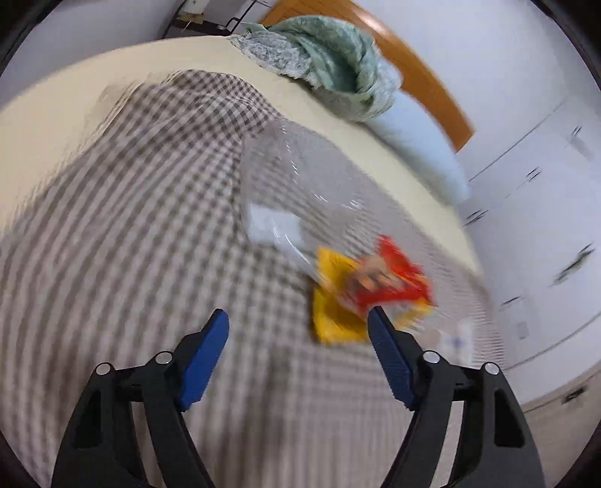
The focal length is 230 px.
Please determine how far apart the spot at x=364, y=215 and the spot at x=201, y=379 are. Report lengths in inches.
Approx. 13.3 inches

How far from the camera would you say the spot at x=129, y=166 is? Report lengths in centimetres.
Approx. 13.5 centimetres

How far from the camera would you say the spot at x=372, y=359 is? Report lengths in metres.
Approx. 0.210 metres

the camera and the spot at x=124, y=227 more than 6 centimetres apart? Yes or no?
Yes

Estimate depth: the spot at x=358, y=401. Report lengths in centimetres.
Approx. 17.2 centimetres

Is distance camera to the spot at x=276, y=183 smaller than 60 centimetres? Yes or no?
Yes

